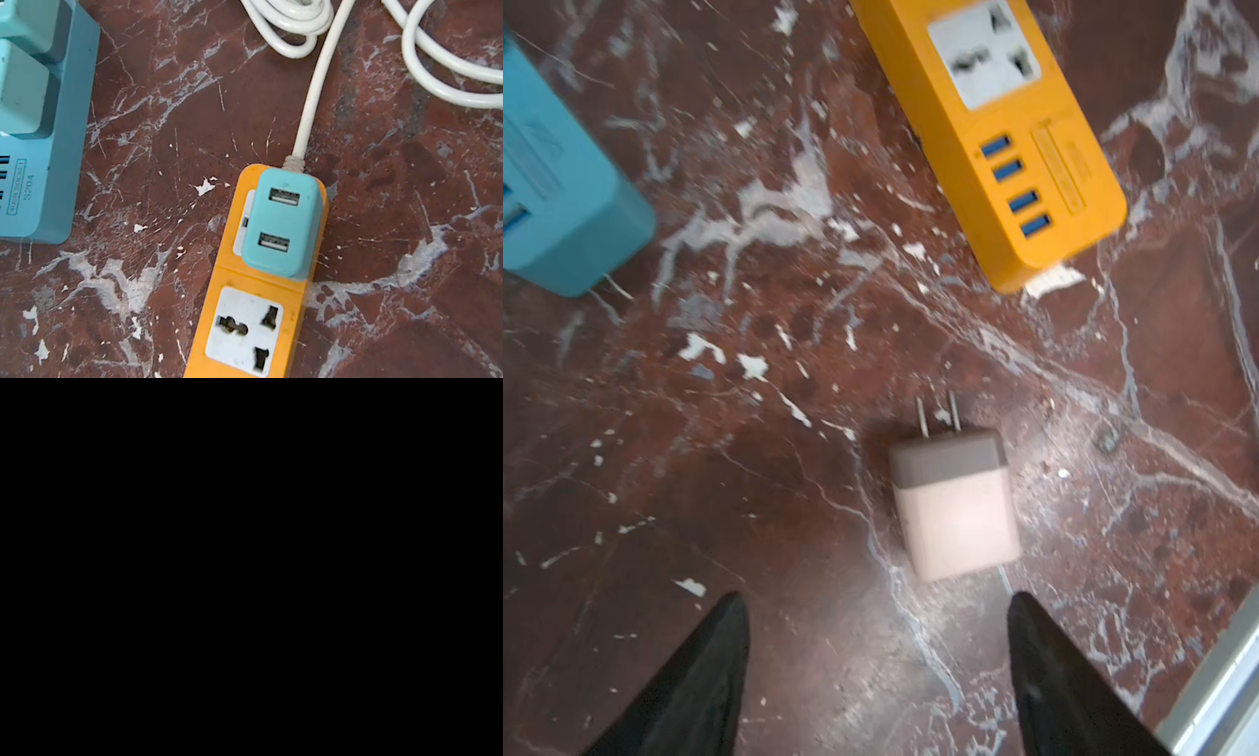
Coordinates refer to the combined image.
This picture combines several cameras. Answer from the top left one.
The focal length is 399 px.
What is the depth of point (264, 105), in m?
0.26
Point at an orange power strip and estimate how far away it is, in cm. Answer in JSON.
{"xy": [242, 351], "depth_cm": 20.1}
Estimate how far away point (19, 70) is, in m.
0.23
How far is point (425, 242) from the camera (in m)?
0.22
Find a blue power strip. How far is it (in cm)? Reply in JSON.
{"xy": [48, 183], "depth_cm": 25.2}
